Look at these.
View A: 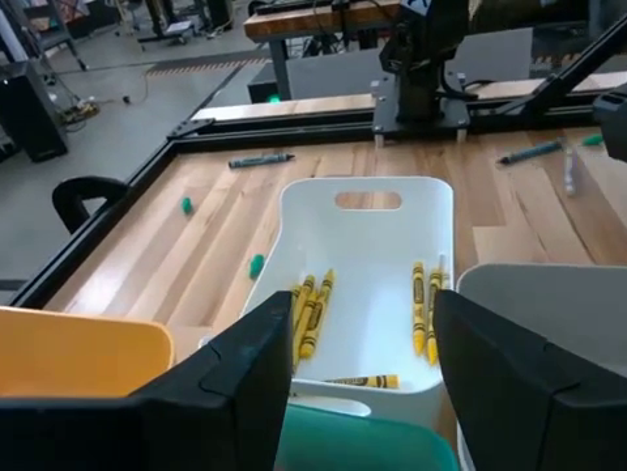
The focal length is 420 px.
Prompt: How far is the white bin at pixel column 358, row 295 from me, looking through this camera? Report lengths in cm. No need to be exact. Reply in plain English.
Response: The white bin at pixel column 358, row 295 sits 36 centimeters from the camera.

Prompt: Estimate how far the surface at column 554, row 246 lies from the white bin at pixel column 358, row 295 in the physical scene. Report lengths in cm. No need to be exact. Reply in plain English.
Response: From the white bin at pixel column 358, row 295 to the surface at column 554, row 246 it is 18 centimeters.

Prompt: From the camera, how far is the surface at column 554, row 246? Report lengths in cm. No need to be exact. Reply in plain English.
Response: The surface at column 554, row 246 has a depth from the camera of 37 centimeters.

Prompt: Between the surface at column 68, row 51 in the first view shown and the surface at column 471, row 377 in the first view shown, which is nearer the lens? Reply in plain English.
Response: In the comparison between the surface at column 471, row 377 in the first view shown and the surface at column 68, row 51 in the first view shown, the closer to the camera is the surface at column 471, row 377 in the first view shown.

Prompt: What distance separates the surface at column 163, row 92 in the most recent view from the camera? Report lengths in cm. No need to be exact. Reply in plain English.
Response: The scene depth at the surface at column 163, row 92 in the most recent view is 389 centimeters.

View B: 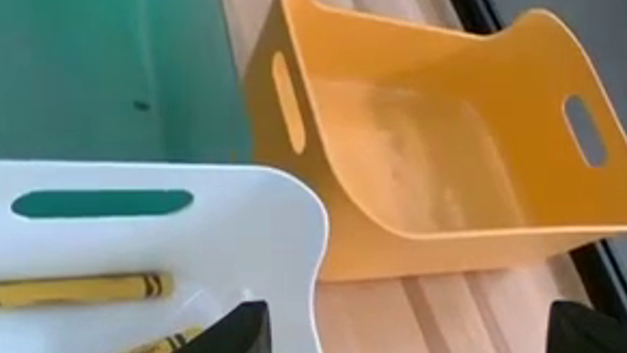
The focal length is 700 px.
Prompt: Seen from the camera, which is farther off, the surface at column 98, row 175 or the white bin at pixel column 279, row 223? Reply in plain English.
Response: Of the surface at column 98, row 175 and the white bin at pixel column 279, row 223, the more remote from the camera is the white bin at pixel column 279, row 223.

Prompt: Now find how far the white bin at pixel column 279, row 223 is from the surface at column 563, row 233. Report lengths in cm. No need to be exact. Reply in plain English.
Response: A string stretched from the surface at column 563, row 233 to the white bin at pixel column 279, row 223 would measure 14 centimeters.

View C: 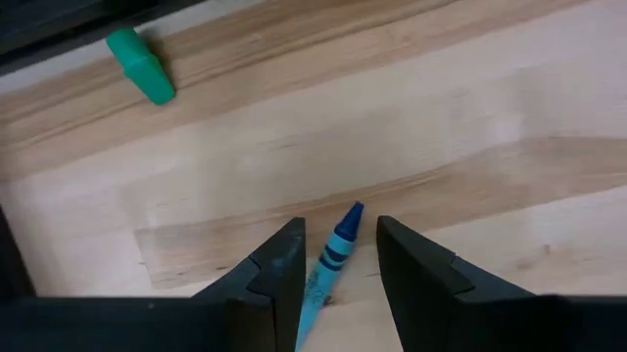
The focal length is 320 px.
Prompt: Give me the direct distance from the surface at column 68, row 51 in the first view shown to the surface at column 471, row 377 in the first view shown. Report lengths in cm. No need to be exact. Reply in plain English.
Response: Straight-line distance, the surface at column 68, row 51 in the first view shown to the surface at column 471, row 377 in the first view shown: 649 centimeters.

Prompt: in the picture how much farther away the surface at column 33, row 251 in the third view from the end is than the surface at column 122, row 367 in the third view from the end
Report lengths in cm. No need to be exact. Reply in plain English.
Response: The surface at column 33, row 251 in the third view from the end is more remote from the camera than the surface at column 122, row 367 in the third view from the end by 185 centimeters.

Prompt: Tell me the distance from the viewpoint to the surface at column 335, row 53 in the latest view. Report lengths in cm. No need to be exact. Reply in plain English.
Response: The surface at column 335, row 53 in the latest view lies at roughly 10 centimeters from the camera.

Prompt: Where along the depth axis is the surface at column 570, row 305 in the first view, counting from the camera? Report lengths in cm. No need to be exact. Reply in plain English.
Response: The depth of the surface at column 570, row 305 in the first view is 26 centimeters.

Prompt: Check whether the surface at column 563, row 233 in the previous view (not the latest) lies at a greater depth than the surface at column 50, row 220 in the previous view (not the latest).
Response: Yes.

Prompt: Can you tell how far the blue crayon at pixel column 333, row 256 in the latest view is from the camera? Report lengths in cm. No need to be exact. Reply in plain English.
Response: The camera is separated from the blue crayon at pixel column 333, row 256 in the latest view by 10 centimeters.

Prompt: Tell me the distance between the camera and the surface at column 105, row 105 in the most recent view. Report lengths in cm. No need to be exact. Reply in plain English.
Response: Measured from the camera, the surface at column 105, row 105 in the most recent view is 11 centimeters away.

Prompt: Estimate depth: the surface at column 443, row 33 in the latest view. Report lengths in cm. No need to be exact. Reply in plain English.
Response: The picture puts the surface at column 443, row 33 in the latest view at a depth of 9 centimeters.

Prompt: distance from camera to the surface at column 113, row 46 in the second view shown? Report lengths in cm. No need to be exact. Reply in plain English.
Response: Seen from the camera, the surface at column 113, row 46 in the second view shown lies at a depth of 34 centimeters.

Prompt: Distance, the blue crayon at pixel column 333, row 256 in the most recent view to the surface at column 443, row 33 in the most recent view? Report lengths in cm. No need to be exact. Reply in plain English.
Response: Straight-line distance, the blue crayon at pixel column 333, row 256 in the most recent view to the surface at column 443, row 33 in the most recent view: 8 centimeters.

